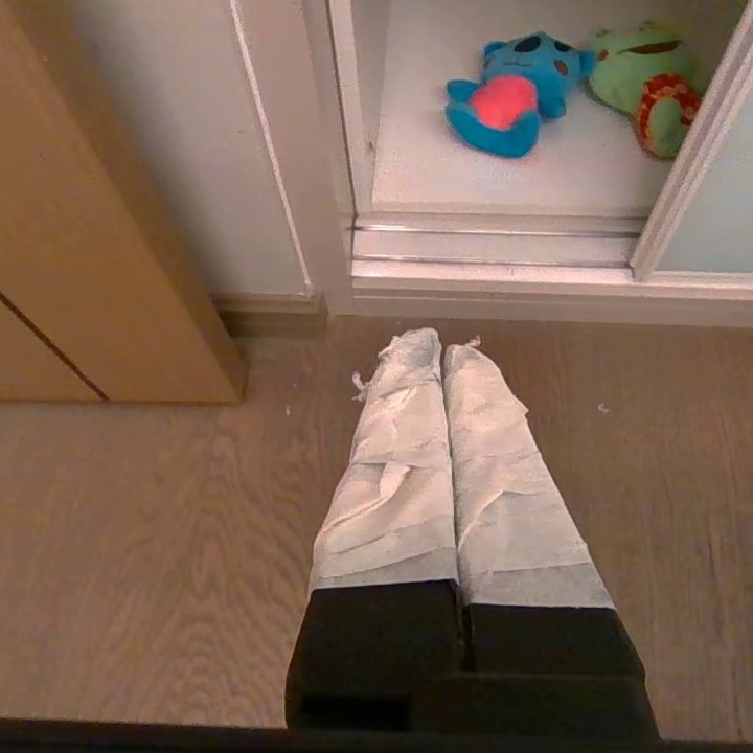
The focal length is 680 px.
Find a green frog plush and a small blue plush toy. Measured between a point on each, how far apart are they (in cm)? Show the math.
Green frog plush: at (645, 76), depth ≈ 79.1 cm
Small blue plush toy: at (533, 66), depth ≈ 79.1 cm
Offset across the image ≈ 13.3 cm
Depth offset = 79.1 - 79.1 = 0.0 cm
Total distance = √(offset across the image² + depth offset²) = √(13.3² + 0.0²) = 13.3 cm
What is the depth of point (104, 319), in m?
0.615
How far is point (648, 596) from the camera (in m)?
0.696
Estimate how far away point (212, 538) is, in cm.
75.4
